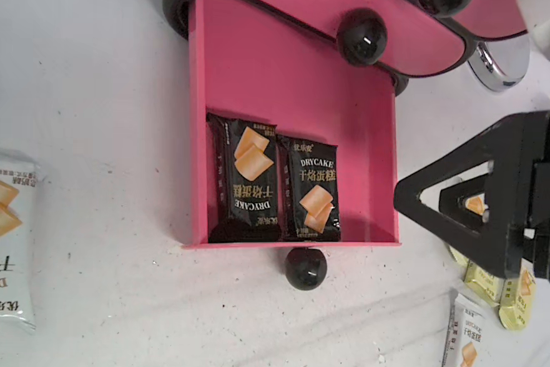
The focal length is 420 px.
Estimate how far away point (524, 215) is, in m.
0.161
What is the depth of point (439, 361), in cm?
42.9
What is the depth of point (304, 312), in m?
0.326
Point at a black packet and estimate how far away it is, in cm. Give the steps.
Position in the image: (250, 221)
Endpoints: (243, 119), (244, 241)
Span in the image = √((244 − 243)² + (241 − 119)²) = 122 px
Actual span ≈ 7.5 cm
Distance = focal length × actual span ÷ span in the image = 420 × 7.5 ÷ 122 = 25.8 cm
